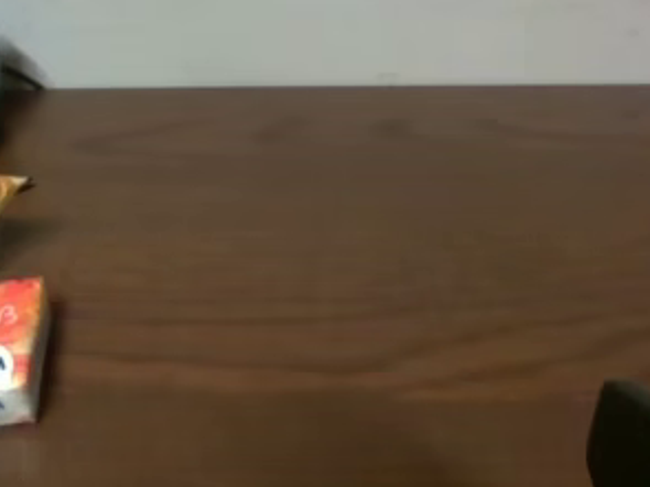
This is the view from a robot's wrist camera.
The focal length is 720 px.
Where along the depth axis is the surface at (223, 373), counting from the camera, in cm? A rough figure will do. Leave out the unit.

33

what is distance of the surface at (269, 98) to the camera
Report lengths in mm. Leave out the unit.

584

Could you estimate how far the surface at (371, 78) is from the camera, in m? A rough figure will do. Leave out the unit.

0.61

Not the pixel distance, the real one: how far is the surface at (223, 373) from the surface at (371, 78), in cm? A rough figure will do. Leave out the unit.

36

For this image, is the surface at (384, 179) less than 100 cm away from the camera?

yes

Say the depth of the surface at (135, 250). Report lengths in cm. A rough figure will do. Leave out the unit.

40

